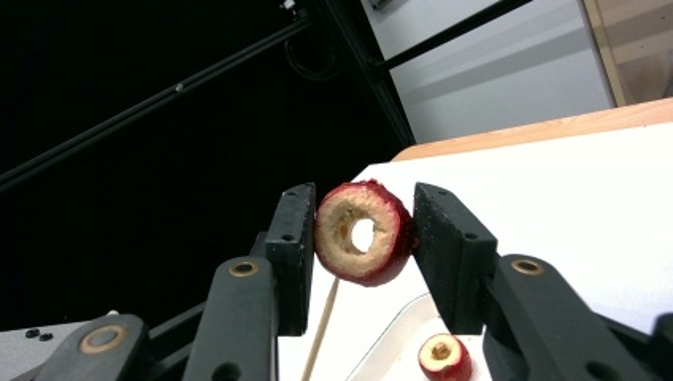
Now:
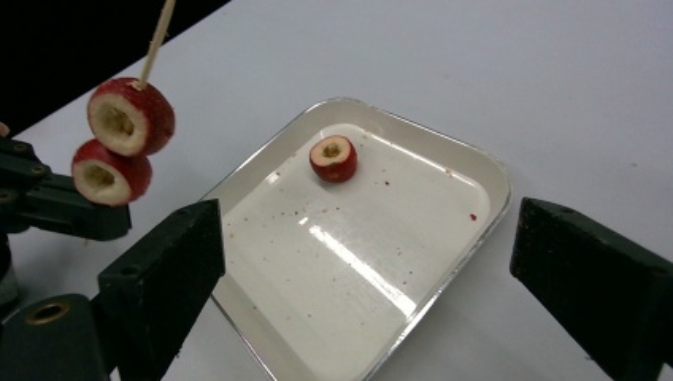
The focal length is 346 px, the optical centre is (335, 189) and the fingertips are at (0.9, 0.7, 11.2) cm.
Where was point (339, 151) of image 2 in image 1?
[449, 351]
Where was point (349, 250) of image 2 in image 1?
out of view
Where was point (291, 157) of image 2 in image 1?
[397, 362]
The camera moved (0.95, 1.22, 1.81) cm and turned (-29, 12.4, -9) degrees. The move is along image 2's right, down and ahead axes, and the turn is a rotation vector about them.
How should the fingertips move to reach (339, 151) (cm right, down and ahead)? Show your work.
In image 1: (449, 351)
Lens distortion: small, but there's too little parallax to triangulate reliably
Depth ≈ 21.6 cm
Right of the camera = (x − centre x) × depth / focal length = (339 − 335) × 21.6 / 346 = 0.2 cm
Down from the camera = (y − centre y) × depth / focal length = (151 − 189) × 21.6 / 346 = -2.4 cm
From the fingertips = (right, down, depth) − fingertips = (0.2, -2.4, 21.6) − (0.9, 0.7, 11.2) = (-0.7, -3.1, 10.4) cm
Would closing now pinch that exact spot? no
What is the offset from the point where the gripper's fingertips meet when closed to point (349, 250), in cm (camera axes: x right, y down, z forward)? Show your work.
In image 1: out of view, so can't triangulate
Depth ≈ 18.6 cm
Right of the camera = (x − centre x) × depth / focal length = (349 − 335) × 18.6 / 346 = 0.8 cm
Down from the camera = (y − centre y) × depth / focal length = (250 − 189) × 18.6 / 346 = 3.3 cm
From the fingertips = (right, down, depth) − fingertips = (0.8, 3.3, 18.6) − (0.9, 0.7, 11.2) = (-0.1, 2.6, 7.4) cm
Would closing now pinch that exact spot? no
